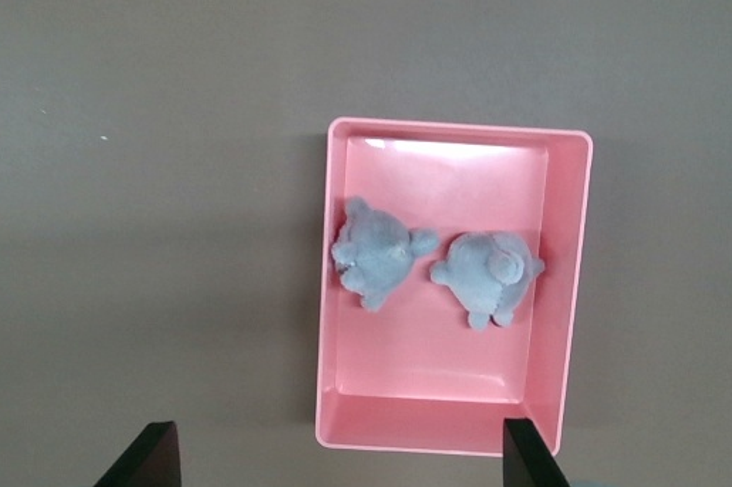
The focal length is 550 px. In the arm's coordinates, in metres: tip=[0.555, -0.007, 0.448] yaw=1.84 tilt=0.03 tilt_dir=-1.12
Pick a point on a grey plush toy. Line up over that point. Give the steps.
Grey plush toy: pixel (375, 252)
Where the gripper would land: (375, 243)
Error right in the picture ≈ 0.001 m
Error up in the picture ≈ -0.008 m
Picture right, in the arm's axes = (cos(yaw), sin(yaw)) = (cos(1.84), sin(1.84)) = (-0.266, 0.964)
Picture up, in the arm's axes = (-sin(yaw), cos(yaw)) = (-0.964, -0.266)
Move = error right * picture right + error up * picture up = 0.001 * (-0.266, 0.964) + (-0.008) * (-0.964, -0.266) = (0.007, 0.003) m
Goal = tip + move = (0.555, -0.007) + (0.007, 0.003) = (0.562, -0.004) m
Length of the move = sqrt(0.007^2 + 0.003^2) = 0.008 m
Lined up before moving (within 0.02 m)? 0.008 < 0.02, so yes
